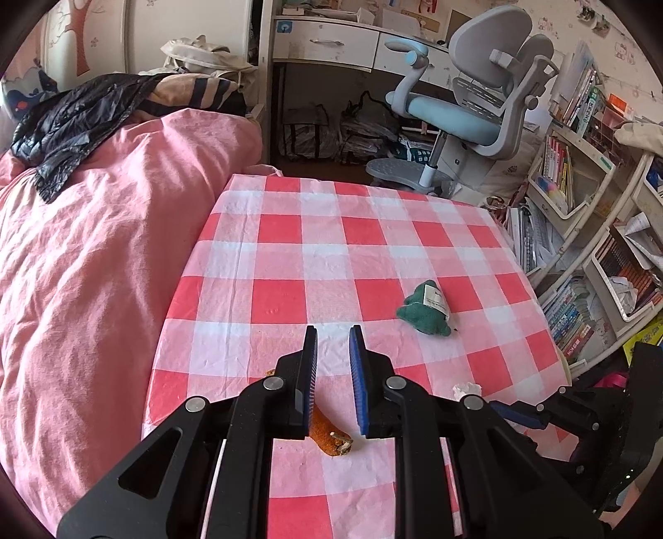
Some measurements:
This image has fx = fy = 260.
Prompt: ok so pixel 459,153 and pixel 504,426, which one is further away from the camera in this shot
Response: pixel 459,153

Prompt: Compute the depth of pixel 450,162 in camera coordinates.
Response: ~43 inches

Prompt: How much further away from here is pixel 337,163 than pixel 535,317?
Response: ~43 inches

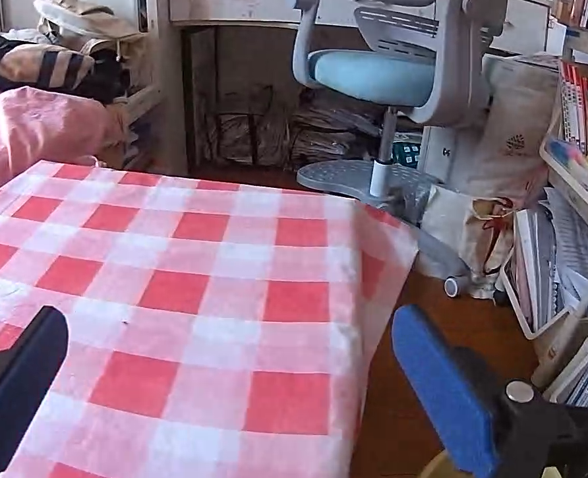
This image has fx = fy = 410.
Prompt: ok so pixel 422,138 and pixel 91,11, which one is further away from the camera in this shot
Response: pixel 422,138

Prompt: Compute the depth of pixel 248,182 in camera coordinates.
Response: ~60 inches

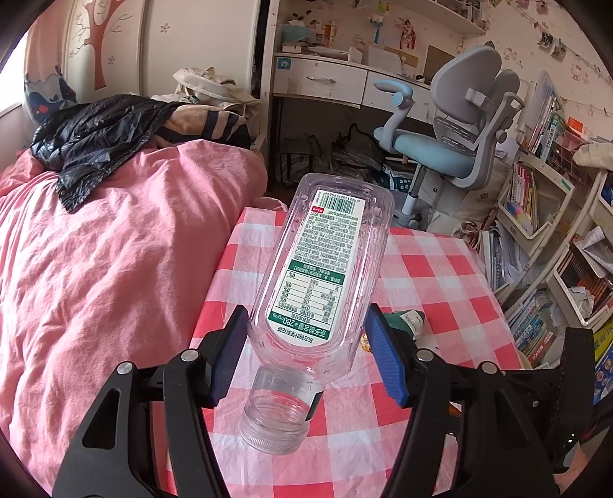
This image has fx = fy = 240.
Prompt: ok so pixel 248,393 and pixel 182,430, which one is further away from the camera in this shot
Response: pixel 248,393

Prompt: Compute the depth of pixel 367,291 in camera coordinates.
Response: ~4 inches

